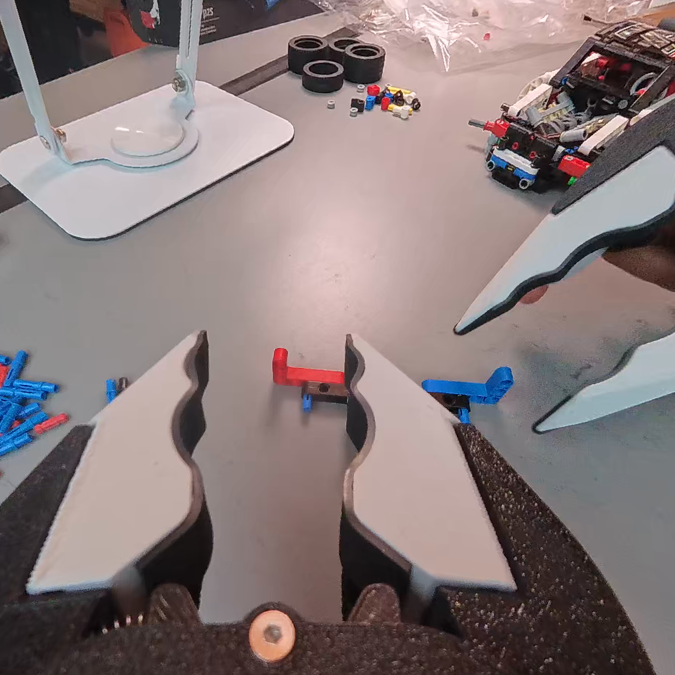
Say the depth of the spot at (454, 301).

11 in.

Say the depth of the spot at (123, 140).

13 in.

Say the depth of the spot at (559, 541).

3 in.

